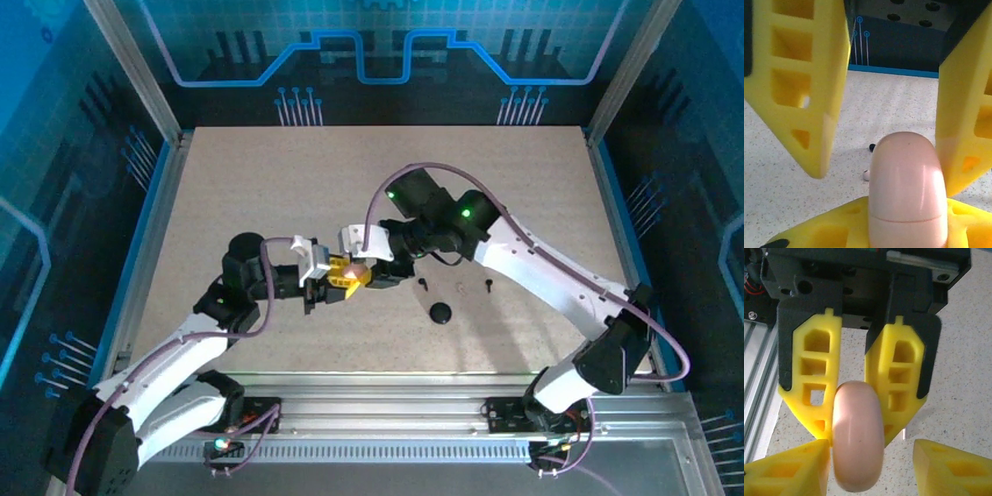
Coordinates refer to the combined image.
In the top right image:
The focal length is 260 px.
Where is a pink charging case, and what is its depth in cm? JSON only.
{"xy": [907, 211], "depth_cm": 5.8}
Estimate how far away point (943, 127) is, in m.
0.095
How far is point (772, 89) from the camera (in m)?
0.070
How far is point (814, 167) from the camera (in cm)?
7.6
